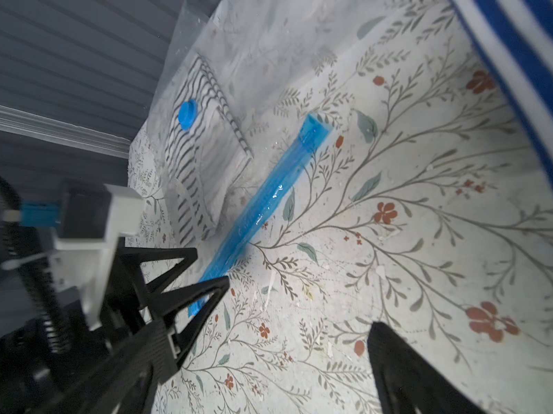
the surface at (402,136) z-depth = 16.8 centimetres
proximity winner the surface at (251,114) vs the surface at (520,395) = The surface at (520,395)
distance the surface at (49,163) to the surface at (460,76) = 88.6 centimetres
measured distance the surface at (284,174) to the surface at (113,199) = 15.3 centimetres
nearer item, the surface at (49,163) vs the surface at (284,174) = The surface at (284,174)
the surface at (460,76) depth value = 14.8 centimetres
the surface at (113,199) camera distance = 13.6 centimetres
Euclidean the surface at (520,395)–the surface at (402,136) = 14.5 centimetres
